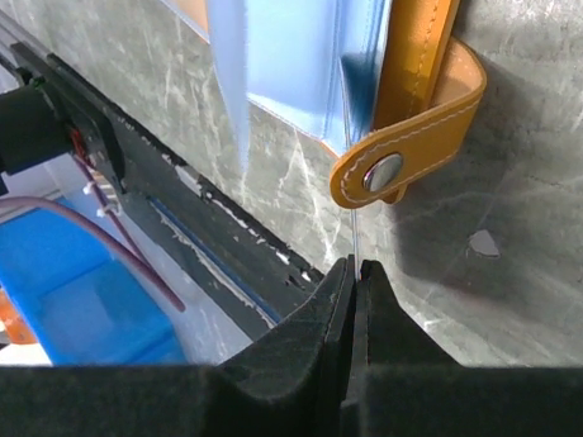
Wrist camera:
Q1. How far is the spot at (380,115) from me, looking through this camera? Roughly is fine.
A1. Maybe 14 cm.

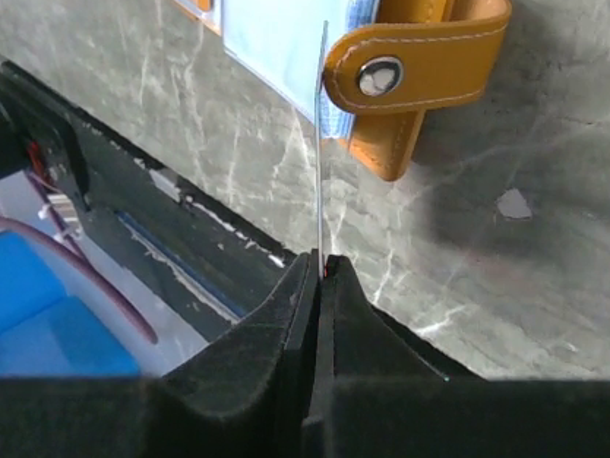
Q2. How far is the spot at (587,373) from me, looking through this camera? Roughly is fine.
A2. Maybe 17 cm.

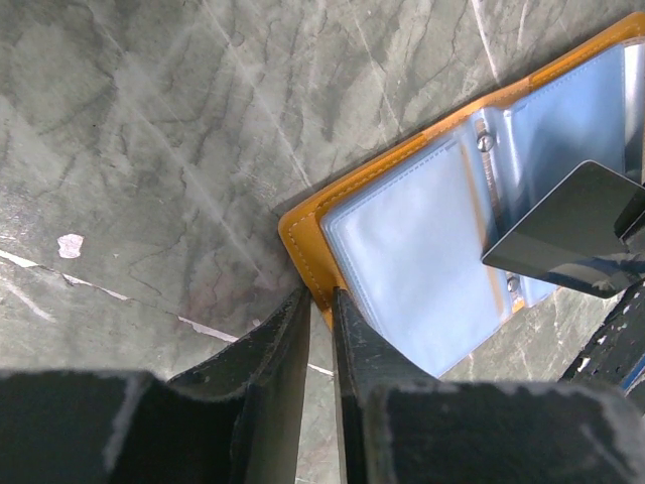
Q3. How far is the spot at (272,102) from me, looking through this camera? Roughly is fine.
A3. Maybe 12 cm.

